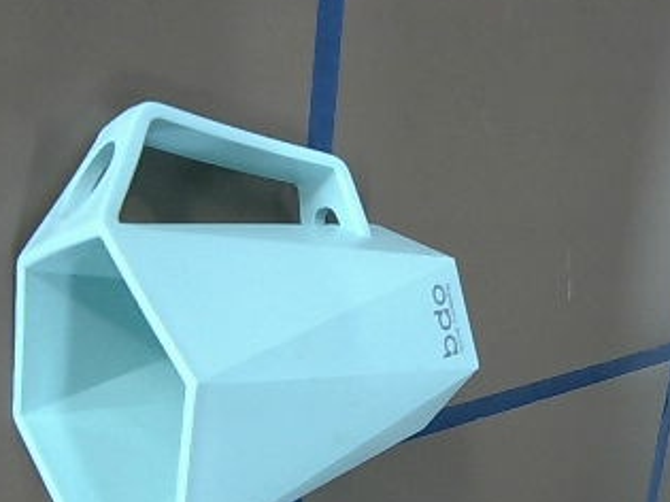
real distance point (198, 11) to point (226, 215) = 58 mm.
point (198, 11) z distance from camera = 273 mm.
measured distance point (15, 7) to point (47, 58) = 14 mm.
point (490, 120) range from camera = 356 mm.
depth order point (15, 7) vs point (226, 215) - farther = Point (226, 215).
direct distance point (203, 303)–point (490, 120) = 171 mm.
